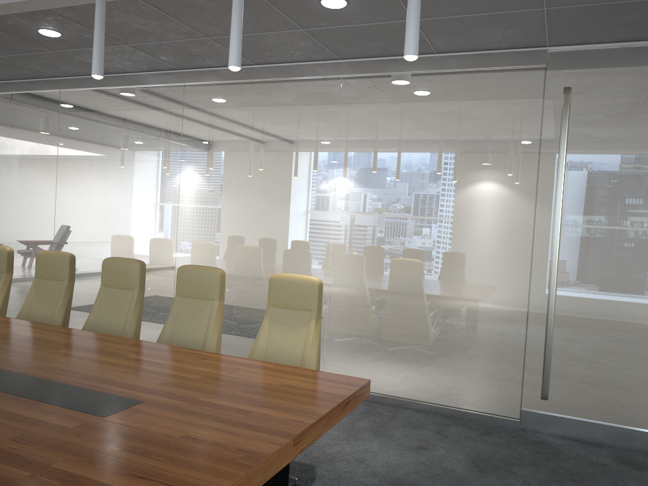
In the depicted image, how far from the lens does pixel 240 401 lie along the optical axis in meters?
2.80

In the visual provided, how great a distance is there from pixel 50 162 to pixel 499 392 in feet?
20.6

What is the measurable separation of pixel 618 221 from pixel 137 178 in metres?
5.32

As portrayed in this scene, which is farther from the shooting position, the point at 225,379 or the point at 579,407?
the point at 579,407

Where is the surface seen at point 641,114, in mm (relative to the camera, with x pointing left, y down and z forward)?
(-2734, -1107, 4826)

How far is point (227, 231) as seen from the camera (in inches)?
253

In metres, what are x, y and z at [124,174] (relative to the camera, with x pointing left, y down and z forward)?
(2.49, -0.86, 7.01)

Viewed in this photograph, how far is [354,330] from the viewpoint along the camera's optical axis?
5839mm

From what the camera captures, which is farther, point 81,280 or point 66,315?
point 81,280

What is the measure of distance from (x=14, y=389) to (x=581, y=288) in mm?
4458

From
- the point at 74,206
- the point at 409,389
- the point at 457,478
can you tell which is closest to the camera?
the point at 457,478

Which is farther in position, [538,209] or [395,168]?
[395,168]

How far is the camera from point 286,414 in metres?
2.65

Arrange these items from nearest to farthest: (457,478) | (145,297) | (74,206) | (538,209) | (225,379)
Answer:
(225,379), (457,478), (538,209), (145,297), (74,206)

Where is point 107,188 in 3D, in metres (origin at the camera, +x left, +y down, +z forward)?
(2.74, -0.69, 7.12)

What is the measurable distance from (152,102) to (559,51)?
4.57 meters

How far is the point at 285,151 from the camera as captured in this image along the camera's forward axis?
613 cm

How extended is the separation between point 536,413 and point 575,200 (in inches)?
77.6

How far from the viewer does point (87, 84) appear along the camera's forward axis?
7202 mm

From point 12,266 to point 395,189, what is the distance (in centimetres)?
379

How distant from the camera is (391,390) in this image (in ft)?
18.7

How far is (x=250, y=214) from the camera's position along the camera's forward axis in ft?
20.7

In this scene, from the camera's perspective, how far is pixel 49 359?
11.0ft
